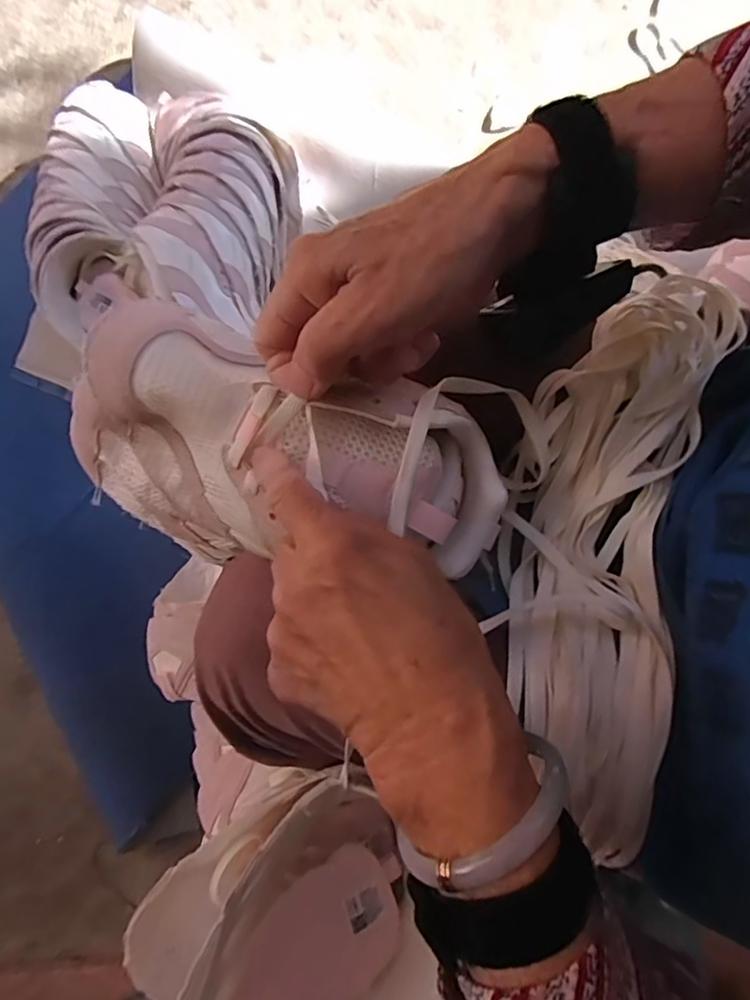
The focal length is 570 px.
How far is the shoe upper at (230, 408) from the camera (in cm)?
29.8
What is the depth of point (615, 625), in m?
0.278
